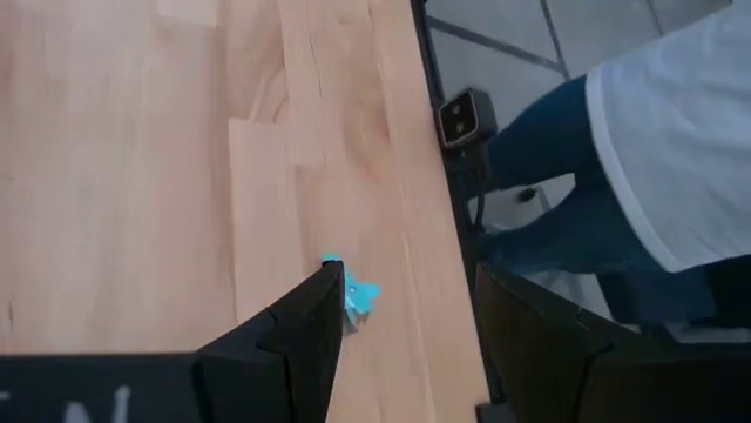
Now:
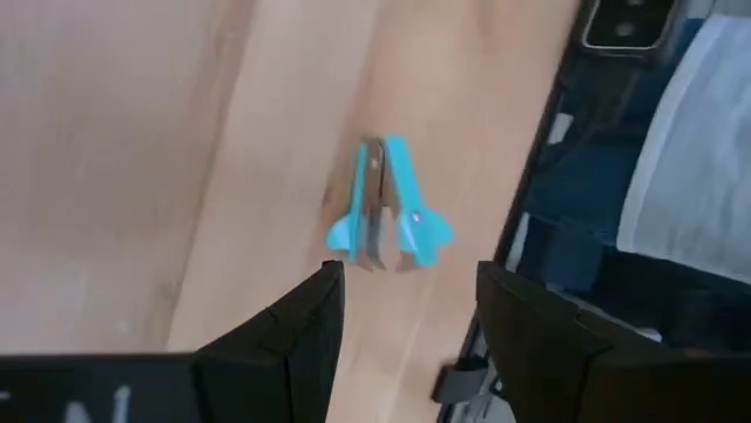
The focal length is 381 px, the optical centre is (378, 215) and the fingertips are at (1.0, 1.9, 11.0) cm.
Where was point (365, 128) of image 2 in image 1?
[316, 252]
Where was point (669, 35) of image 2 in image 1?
[479, 118]
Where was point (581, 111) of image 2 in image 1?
[472, 180]
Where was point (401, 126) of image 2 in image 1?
[340, 243]
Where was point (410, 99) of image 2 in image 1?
[338, 226]
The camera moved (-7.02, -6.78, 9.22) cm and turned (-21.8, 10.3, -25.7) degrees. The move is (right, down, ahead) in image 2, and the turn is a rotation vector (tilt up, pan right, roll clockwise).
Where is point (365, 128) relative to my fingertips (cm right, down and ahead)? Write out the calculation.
In image 1: (316, 252)
Lens distortion: small
Without the rotation = (316, 252) rotated by (21.8, -10.3, 25.7) degrees = (262, 56)
Disparity in x = 262 − 365 = -103 px
Pixels from centre = 262 − 378 = -116 px
Depth = (focal length × move right − pixels from centre × move ahead) ÷ disparity = (381 × (-7.02) − (-116) × 9.22) ÷ (-103) = (-2674.62 − (-1069.52)) ÷ (-103) = -1605.1 ÷ (-103) = 15.6 cm
Right of the camera = (x − centre x) × depth ÷ focal length = (365 − 378) × 15.6 ÷ 381 = -0.5 cm
Down from the camera = (y − centre y) × depth ÷ focal length = (128 − 215) × 15.6 ÷ 381 = -3.6 cm
From the fingertips = (right, down, depth) − fingertips = (-0.5, -3.6, 15.6) − (1.0, 1.9, 11.0) = (-1.5, -5.5, 4.6) cm
Is that point where the fingertips would close? no
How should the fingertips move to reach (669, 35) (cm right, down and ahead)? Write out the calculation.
In image 1: (479, 118)
Lens distortion: small
Without the rotation = (479, 118) rotated by (21.8, -10.3, 25.7) degrees = (490, 1)
Disparity in x = 490 − 669 = -179 px
Pixels from centre = 490 − 378 = 112 px
Depth = (focal length × move right − pixels from centre × move ahead) ÷ disparity = (381 × (-7.02) − 112 × 9.22) ÷ (-179) = (-2674.62 − 1032.64) ÷ (-179) = -3707.26 ÷ (-179) = 20.7 cm
Right of the camera ≈ 16.0 cm
Down from the camera ≈ -9.9 cm
From the fingertips = (right, down, depth) − fingertips = (16.0, -9.9, 20.7) − (1.0, 1.9, 11.0) = (15.0, -11.8, 9.7) cm
Is that point where the fingertips would close? no
